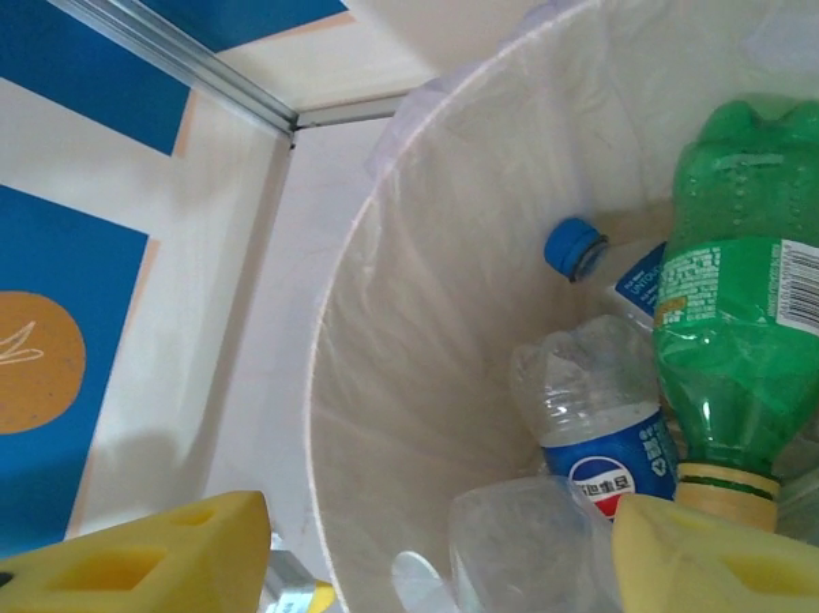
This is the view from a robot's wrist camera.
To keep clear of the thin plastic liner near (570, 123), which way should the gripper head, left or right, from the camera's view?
left

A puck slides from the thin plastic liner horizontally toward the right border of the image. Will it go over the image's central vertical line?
no

